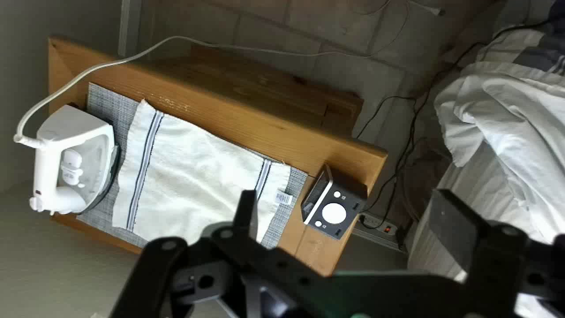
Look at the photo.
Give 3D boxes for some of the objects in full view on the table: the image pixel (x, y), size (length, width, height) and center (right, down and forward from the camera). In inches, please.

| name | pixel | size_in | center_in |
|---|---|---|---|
| black alarm clock | [335, 198] | [4.0, 3.4, 2.7] | [3.5, 2.7, 22.5] |

